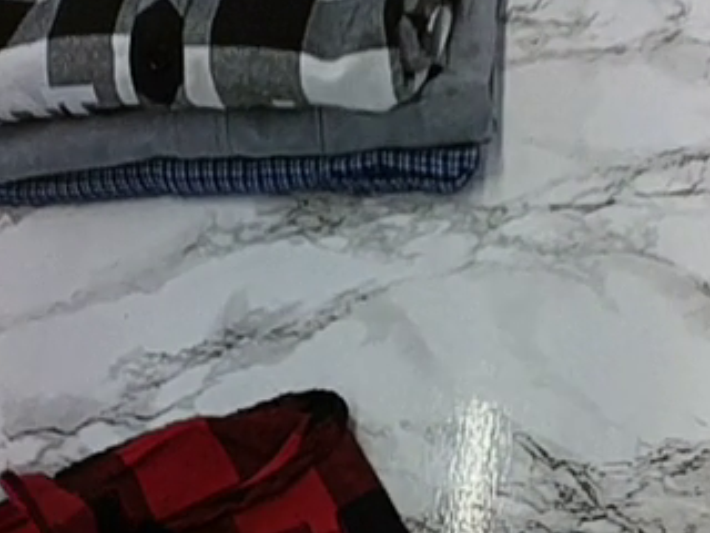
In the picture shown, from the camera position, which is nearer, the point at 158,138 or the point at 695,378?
the point at 695,378

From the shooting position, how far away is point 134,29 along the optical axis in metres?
0.305

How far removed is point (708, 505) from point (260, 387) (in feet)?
0.611

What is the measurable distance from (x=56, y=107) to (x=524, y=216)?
0.726 ft

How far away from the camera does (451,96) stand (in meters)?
0.311

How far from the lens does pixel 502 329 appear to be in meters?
0.309

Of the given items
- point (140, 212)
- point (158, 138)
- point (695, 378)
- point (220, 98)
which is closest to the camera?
point (695, 378)

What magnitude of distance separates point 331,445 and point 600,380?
0.356 ft

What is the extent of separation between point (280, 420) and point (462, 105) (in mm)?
148

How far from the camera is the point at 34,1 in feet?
1.168

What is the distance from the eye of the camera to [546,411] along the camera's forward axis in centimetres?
28.8

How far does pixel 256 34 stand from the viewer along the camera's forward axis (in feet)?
0.969

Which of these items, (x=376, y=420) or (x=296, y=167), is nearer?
(x=376, y=420)

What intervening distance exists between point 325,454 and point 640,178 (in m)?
0.189

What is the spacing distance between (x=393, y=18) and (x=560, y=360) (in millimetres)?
150

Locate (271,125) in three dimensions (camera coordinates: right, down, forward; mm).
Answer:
(-36, -61, 327)

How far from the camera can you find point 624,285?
0.309m

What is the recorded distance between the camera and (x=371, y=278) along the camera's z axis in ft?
1.094

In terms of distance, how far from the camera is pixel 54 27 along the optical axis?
322 mm

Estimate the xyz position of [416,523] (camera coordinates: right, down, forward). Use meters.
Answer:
(0.022, 0.096, 0.275)

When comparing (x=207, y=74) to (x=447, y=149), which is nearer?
(x=207, y=74)

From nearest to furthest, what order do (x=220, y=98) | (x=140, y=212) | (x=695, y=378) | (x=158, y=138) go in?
(x=695, y=378), (x=220, y=98), (x=158, y=138), (x=140, y=212)

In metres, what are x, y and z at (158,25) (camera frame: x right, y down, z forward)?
(-0.083, -0.100, 0.303)
